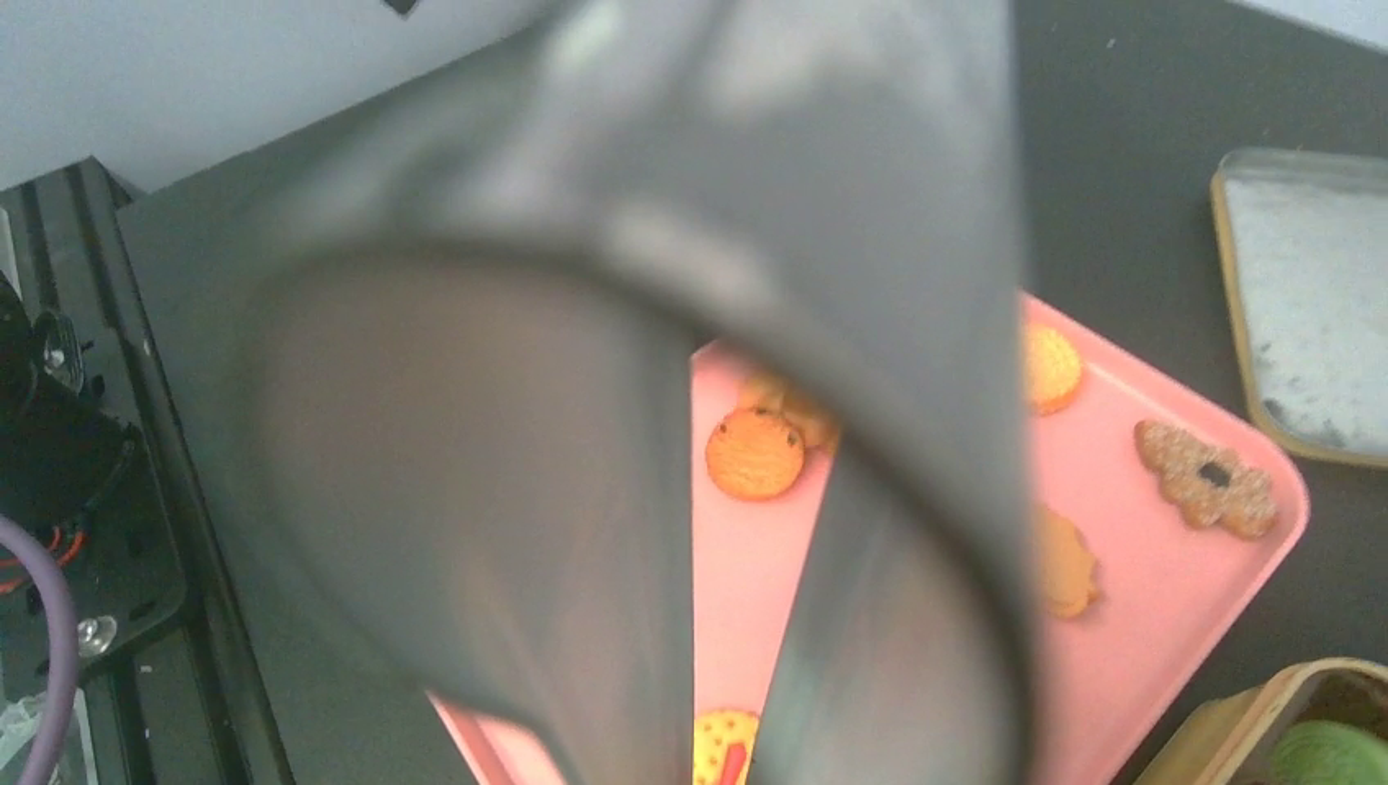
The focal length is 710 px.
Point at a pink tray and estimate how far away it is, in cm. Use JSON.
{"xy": [1182, 576], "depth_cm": 25.9}
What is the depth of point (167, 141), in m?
0.528
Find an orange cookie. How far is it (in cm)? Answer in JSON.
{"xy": [753, 453], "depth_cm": 29.1}
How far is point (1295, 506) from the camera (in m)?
0.259
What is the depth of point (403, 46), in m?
0.571
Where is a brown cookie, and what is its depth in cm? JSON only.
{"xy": [1216, 489], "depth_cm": 26.7}
